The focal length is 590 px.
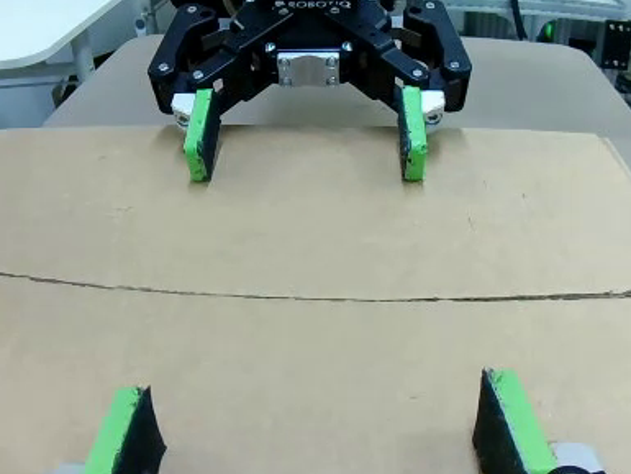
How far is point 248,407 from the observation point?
0.154 metres

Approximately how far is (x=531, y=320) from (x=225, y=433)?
0.344ft

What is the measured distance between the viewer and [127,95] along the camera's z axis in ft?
1.897

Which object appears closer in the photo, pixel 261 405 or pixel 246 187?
pixel 261 405

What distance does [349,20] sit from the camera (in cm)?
27.7

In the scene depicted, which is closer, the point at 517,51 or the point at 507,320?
the point at 507,320

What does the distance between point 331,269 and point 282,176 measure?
0.227 feet

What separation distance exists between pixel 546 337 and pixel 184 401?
0.360ft

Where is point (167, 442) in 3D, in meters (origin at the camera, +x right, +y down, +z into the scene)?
(-0.037, 0.053, 0.144)

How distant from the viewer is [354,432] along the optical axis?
0.484ft

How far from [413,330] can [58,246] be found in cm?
13.9

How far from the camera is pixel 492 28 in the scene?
1.728m

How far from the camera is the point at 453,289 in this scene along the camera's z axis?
19.9 centimetres

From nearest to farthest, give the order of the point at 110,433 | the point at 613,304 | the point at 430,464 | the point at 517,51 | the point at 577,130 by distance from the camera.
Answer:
the point at 110,433 → the point at 430,464 → the point at 613,304 → the point at 577,130 → the point at 517,51

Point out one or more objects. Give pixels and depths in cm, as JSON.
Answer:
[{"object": "box", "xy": [269, 356], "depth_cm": 17.0}]

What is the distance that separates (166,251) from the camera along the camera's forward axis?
0.216 metres

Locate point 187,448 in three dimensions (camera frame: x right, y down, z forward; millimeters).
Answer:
(-32, 54, 143)

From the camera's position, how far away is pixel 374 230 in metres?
0.226
